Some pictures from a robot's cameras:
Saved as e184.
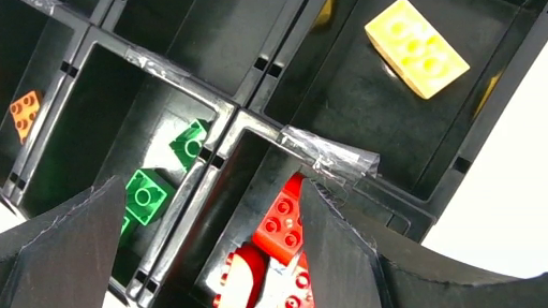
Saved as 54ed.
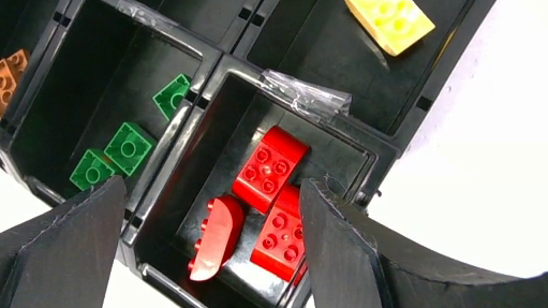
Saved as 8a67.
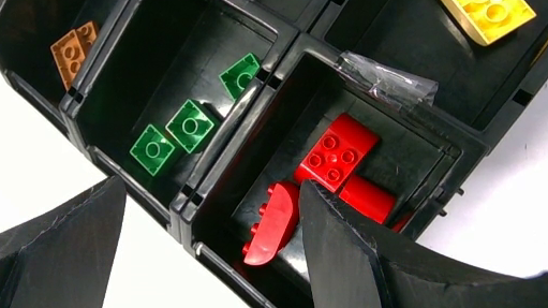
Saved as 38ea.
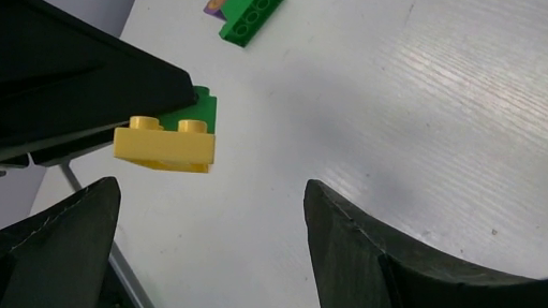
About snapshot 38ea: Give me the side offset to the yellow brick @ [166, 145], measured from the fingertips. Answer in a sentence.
The left/right gap between the gripper fingers and the yellow brick @ [166, 145] measures 1.3 cm to the left.

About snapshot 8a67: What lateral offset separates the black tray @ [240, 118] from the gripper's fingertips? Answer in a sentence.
Taken left-right from the claw, the black tray @ [240, 118] is located 1.4 cm to the right.

